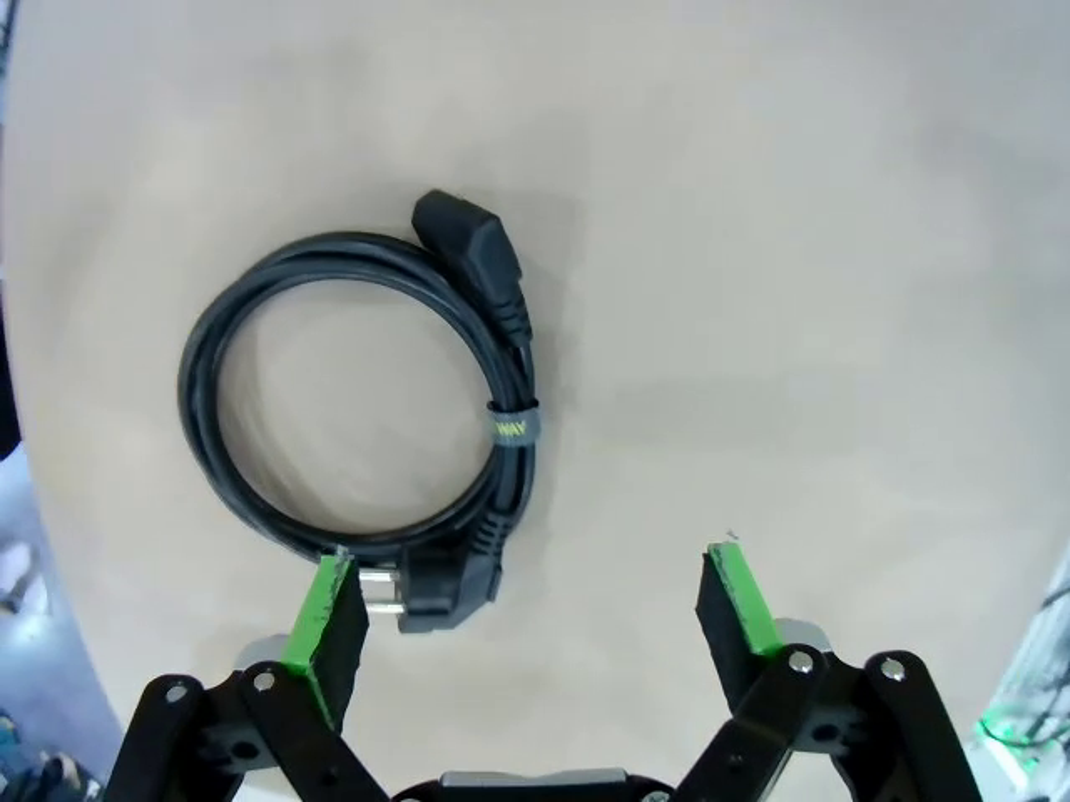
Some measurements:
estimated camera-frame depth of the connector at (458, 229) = 7 inches
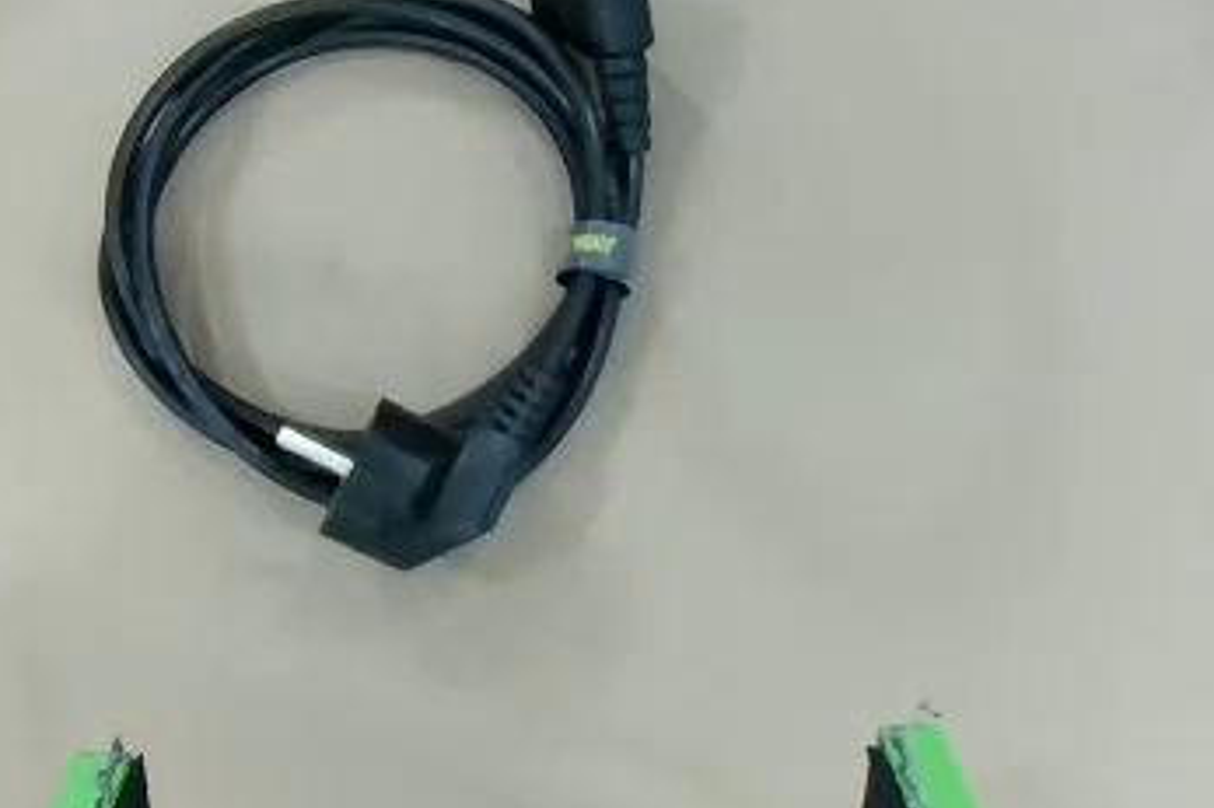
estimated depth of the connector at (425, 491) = 12 inches
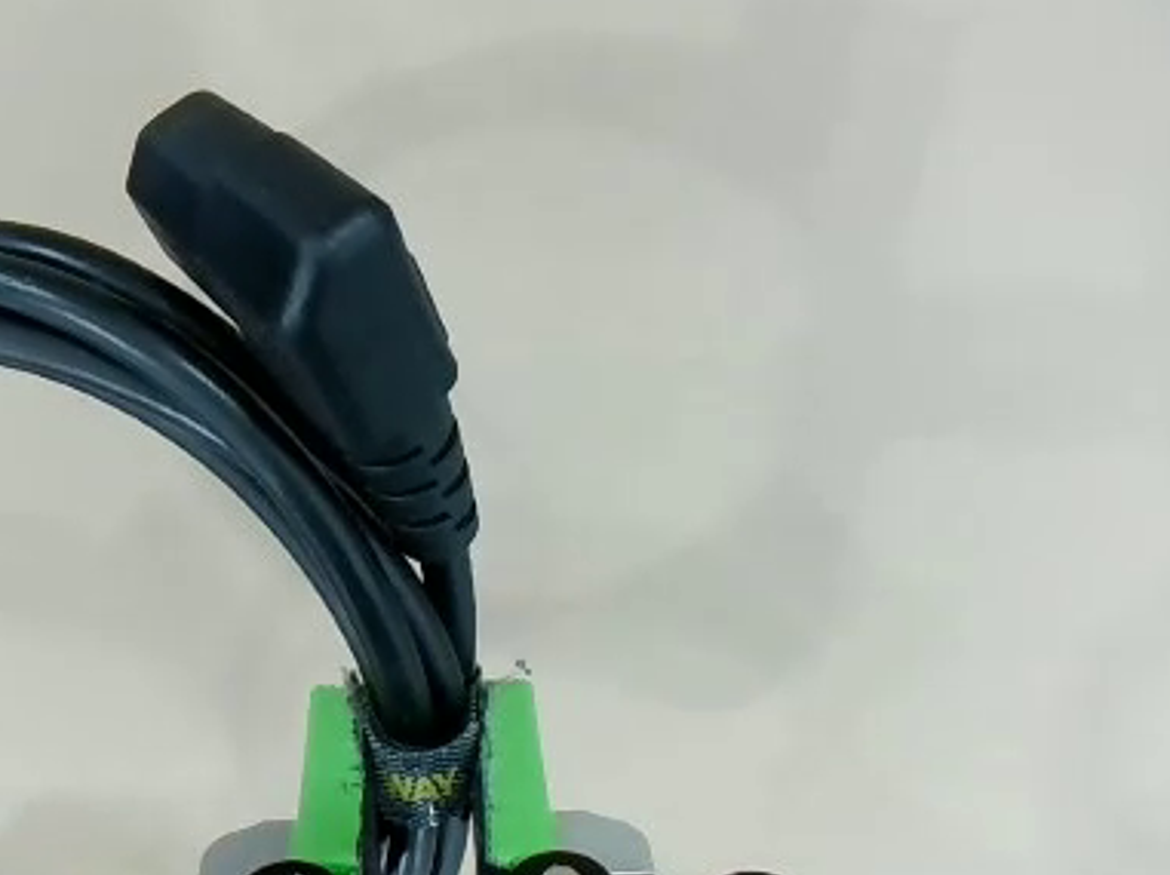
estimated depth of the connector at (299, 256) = 4 inches
